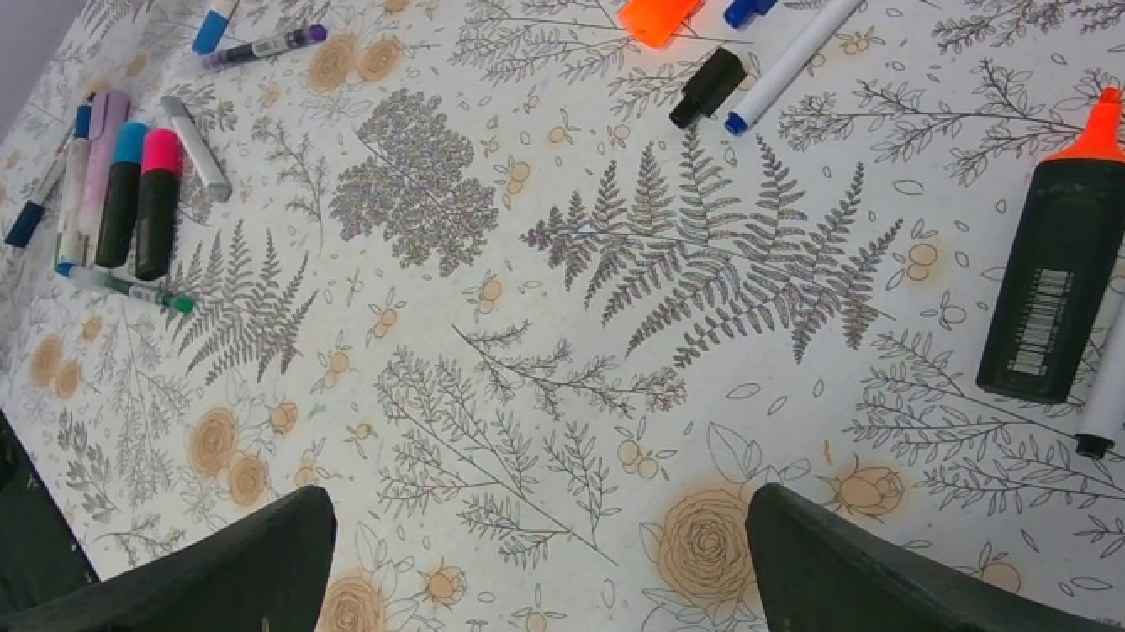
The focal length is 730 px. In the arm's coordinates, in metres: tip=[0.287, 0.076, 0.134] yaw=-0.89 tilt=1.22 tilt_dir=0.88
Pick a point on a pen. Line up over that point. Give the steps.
Pen: pixel (1103, 412)
Spot straight below the gripper: (719, 554)
Error right in the picture ≈ 0.117 m
Error up in the picture ≈ 0.034 m
Picture right, in the arm's axes = (cos(yaw), sin(yaw)) = (cos(-0.89), sin(-0.89)) = (0.629, -0.777)
Picture up, in the arm's axes = (-sin(yaw), cos(yaw)) = (0.777, 0.629)
Move = error right * picture right + error up * picture up = 0.117 * (0.629, -0.777) + 0.034 * (0.777, 0.629) = (0.100, -0.070) m
New position = tip + move = (0.287, 0.076) + (0.100, -0.070) = (0.387, 0.006) m
Length of the move = sqrt(0.100^2 + (-0.070)^2) = 0.122 m
Lined up already (within 0.02 m)? 0.122 >= 0.02, so no
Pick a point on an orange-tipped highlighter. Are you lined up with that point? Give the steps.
Orange-tipped highlighter: pixel (1083, 189)
Spot straight below the gripper: (719, 554)
Error right in the picture ≈ 0.124 m
Error up in the picture ≈ 0.100 m
Picture right, in the arm's axes = (cos(yaw), sin(yaw)) = (cos(-0.89), sin(-0.89)) = (0.629, -0.777)
Picture up, in the arm's axes = (-sin(yaw), cos(yaw)) = (0.777, 0.629)
Move = error right * picture right + error up * picture up = 0.124 * (0.629, -0.777) + 0.100 * (0.777, 0.629) = (0.156, -0.033) m
New position = tip + move = (0.287, 0.076) + (0.156, -0.033) = (0.443, 0.043) m
Length of the move = sqrt(0.156^2 + (-0.033)^2) = 0.159 m
Lined up (within 0.02 m)? 0.159 >= 0.02, so no
